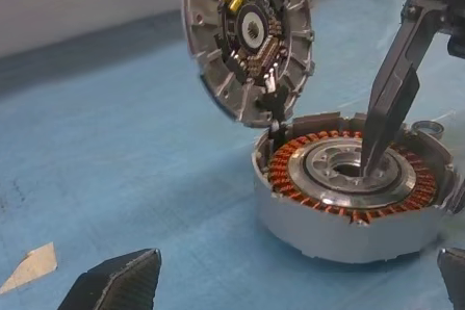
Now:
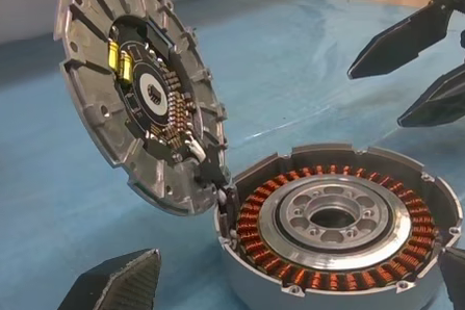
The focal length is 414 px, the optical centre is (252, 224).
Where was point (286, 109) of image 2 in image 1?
[348, 91]
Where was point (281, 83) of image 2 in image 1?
[345, 68]
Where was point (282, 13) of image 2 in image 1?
[351, 0]
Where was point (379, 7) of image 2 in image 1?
out of view
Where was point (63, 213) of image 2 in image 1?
[150, 172]
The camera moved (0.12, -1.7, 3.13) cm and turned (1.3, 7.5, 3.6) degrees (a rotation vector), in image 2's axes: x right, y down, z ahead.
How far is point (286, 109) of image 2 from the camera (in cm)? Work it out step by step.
Same point in image 1: (348, 91)
Lens distortion: small
Corrected for the turn = (348, 91) rotated by (-1.3, -7.5, -3.6) degrees = (284, 100)
Disparity in y = 100 - 109 = -9 px, too small to triangulate
Depth ≈ 31.3 cm
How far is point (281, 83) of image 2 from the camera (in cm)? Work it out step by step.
Same point in image 1: (345, 68)
Lens distortion: small
Corrected for the turn = (345, 68) rotated by (-1.3, -7.5, -3.6) degrees = (280, 78)
Disparity in y = 78 - 83 = -5 px, too small to triangulate
Depth ≈ 36.0 cm
